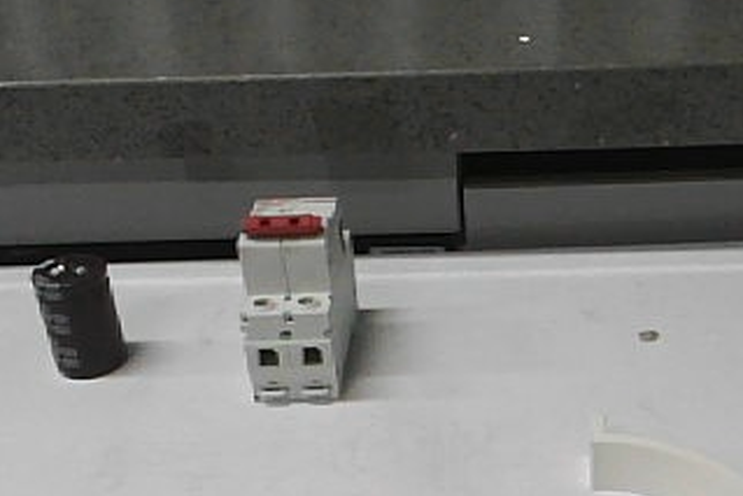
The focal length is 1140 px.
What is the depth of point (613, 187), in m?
0.576
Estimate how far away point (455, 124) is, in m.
0.535
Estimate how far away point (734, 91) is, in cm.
52.2
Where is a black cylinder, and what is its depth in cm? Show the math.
Position in the image: (71, 282)
Opposite edges: (64, 254), (94, 377)
Apparent size = sqrt((94 - 64)**2 + (377 - 254)**2) = 127 px
True size ~ 5.3 cm
Depth = focal length * true size / apparent size = 1140 * 5.3 / 127 = 47.6 cm
